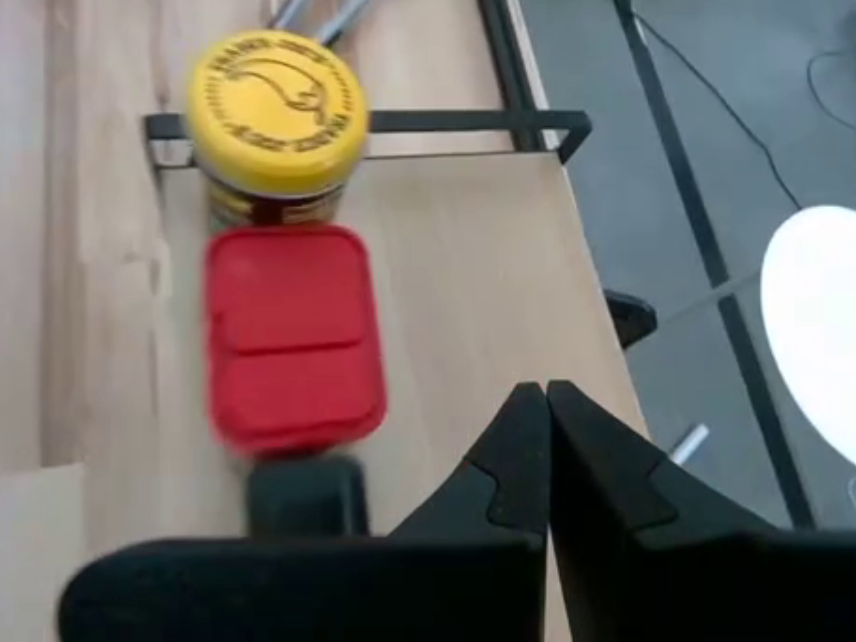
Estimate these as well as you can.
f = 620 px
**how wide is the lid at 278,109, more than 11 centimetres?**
no

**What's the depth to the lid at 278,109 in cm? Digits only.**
16.6

